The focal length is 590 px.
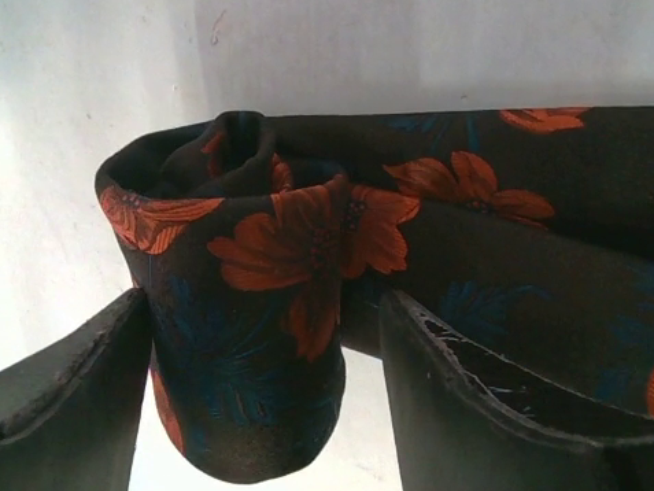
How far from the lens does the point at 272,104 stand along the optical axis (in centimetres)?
16.9

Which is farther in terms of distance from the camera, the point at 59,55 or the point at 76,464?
the point at 59,55

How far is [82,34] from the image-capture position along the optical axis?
0.659ft

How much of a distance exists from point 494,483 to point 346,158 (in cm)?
9.6

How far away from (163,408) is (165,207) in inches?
2.04

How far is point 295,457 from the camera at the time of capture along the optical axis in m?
0.133

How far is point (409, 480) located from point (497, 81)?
0.290ft

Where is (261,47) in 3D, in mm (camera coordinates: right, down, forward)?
(-19, -56, 165)

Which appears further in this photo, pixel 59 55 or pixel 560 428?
pixel 59 55

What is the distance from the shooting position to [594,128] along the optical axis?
12.3cm

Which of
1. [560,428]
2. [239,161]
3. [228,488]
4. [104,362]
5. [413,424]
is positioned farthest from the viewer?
[228,488]

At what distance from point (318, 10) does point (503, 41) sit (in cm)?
4.8

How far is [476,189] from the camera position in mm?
140

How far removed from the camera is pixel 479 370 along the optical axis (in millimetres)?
95

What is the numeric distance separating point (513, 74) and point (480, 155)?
19mm

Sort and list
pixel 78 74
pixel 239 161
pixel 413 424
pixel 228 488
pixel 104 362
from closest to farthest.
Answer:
pixel 104 362, pixel 413 424, pixel 239 161, pixel 78 74, pixel 228 488

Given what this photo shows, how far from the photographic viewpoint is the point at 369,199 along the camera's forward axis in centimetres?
15.3

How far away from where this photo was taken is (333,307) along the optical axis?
0.425 feet

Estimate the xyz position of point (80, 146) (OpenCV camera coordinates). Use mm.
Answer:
(-97, -39, 223)

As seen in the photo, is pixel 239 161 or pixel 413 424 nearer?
pixel 413 424

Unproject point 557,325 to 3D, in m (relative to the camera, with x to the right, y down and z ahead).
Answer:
(0.049, 0.017, 0.131)

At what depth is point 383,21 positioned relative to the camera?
0.472ft

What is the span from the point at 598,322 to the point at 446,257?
0.035 m
